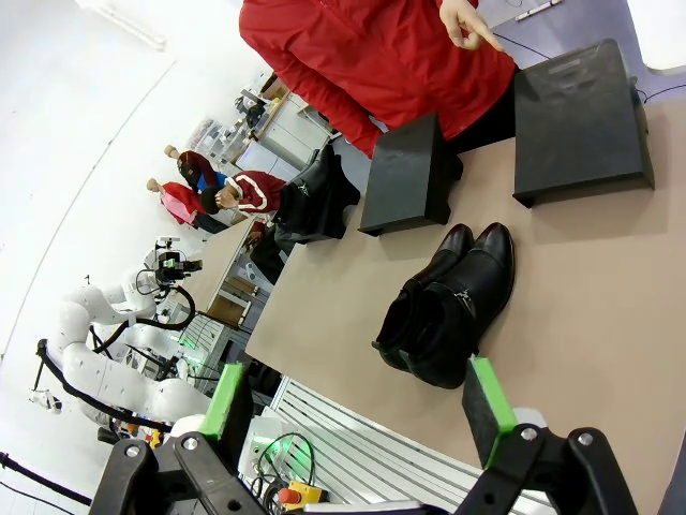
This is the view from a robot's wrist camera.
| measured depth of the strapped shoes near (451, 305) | 51 centimetres |
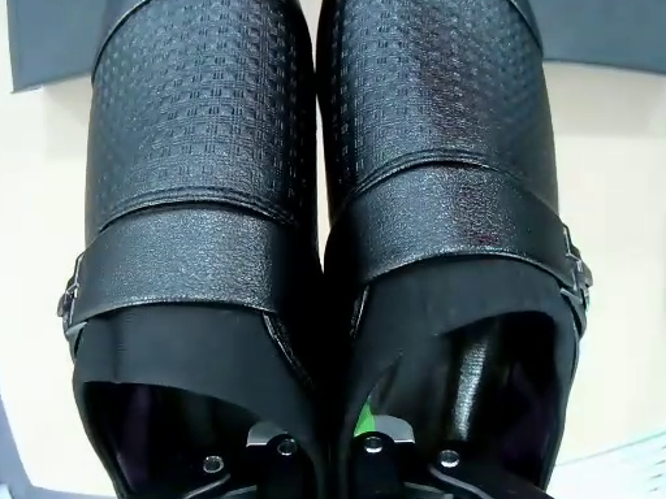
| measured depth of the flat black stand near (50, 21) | 28 centimetres |
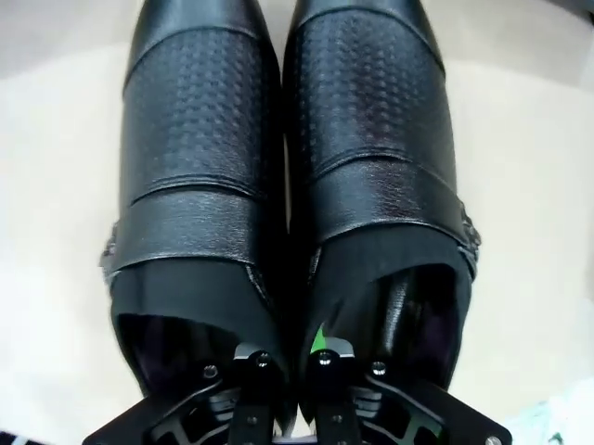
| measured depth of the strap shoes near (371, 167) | 11 centimetres |
